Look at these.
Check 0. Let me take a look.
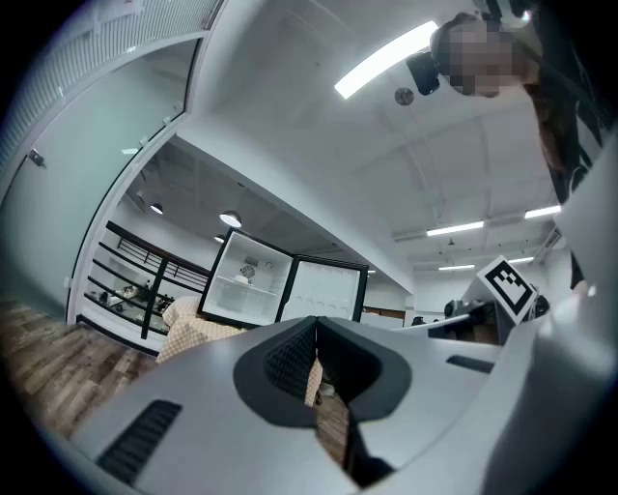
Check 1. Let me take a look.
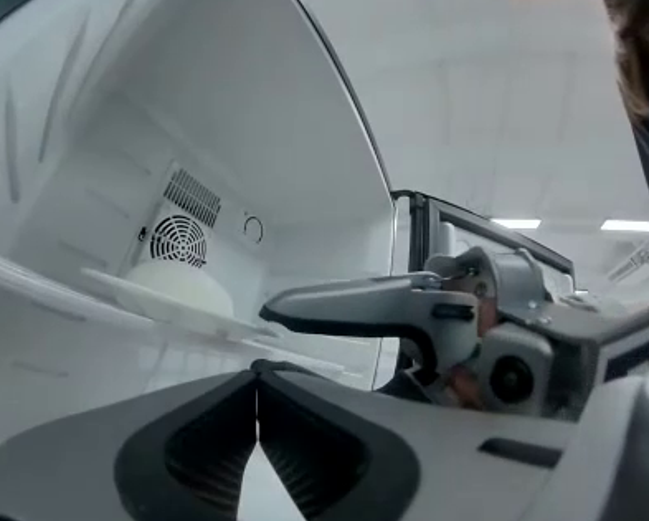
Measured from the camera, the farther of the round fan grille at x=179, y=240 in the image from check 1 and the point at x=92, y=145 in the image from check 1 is the round fan grille at x=179, y=240 in the image from check 1.
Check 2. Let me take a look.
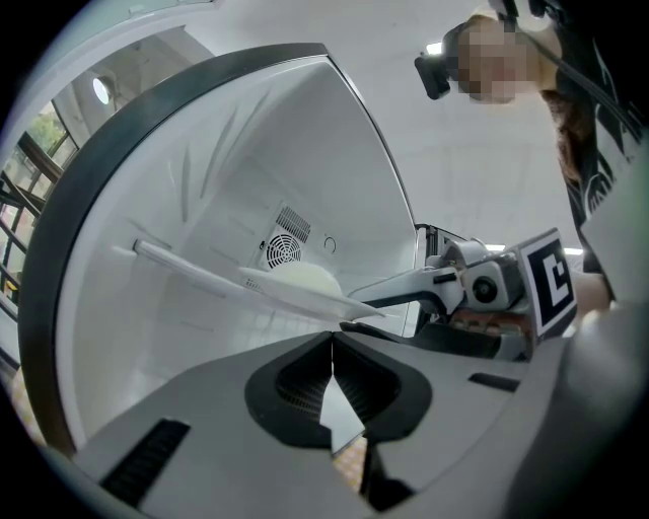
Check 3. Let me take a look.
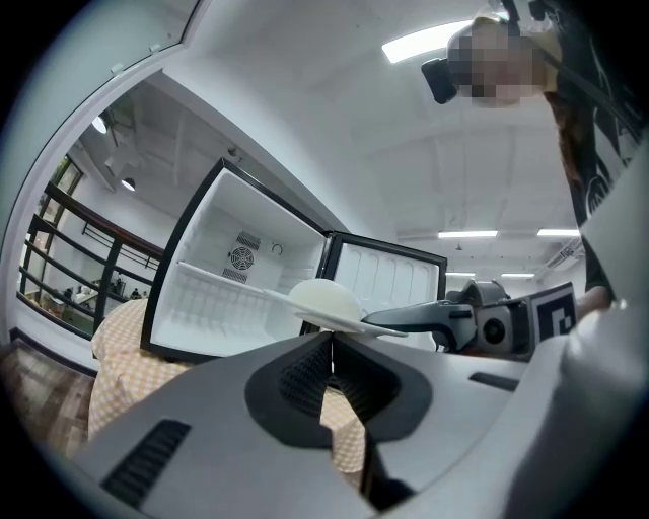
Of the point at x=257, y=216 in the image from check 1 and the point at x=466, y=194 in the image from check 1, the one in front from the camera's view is the point at x=257, y=216 in the image from check 1.
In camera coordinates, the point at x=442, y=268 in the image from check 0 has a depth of 14 feet.
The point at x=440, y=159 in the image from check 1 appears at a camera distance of 10 feet.
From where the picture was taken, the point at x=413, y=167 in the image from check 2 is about 7 feet away.
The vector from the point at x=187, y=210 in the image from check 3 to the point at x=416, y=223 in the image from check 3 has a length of 14 feet.
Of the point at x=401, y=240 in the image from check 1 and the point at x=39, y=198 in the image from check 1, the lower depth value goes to the point at x=39, y=198 in the image from check 1.
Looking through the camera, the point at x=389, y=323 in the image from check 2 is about 1 foot away.
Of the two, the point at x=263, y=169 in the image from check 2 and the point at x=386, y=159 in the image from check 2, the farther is the point at x=263, y=169 in the image from check 2.
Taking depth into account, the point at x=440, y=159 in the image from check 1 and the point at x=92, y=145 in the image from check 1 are 12 feet apart.
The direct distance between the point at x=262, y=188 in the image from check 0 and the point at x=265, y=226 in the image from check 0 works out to 8 feet.
